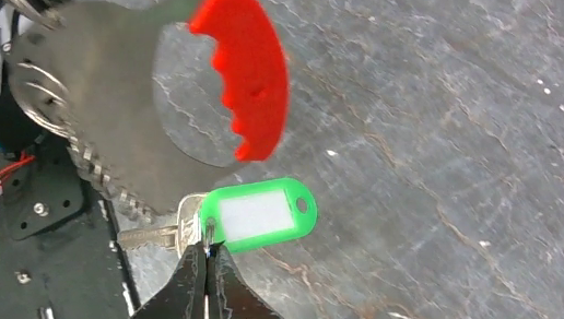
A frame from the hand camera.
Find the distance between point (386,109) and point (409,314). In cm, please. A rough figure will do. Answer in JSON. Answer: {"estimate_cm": 13}
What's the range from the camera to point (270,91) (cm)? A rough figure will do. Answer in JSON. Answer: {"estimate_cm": 20}
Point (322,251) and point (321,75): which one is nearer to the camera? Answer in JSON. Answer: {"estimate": "point (322,251)"}
